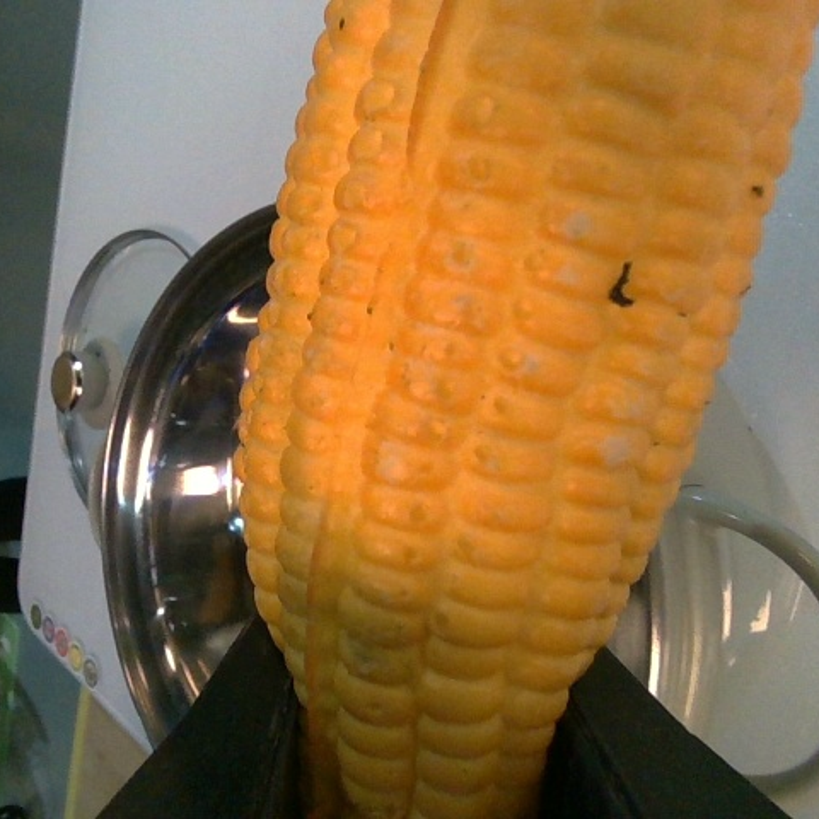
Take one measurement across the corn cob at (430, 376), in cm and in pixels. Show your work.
Actual size ~ 4.7 cm
Edges: (258, 334), (694, 440)
Size in the image = sqrt((694 - 258)**2 + (440 - 334)**2) = 449 px
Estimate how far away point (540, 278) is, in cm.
6.1
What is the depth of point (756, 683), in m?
0.253
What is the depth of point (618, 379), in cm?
6.3
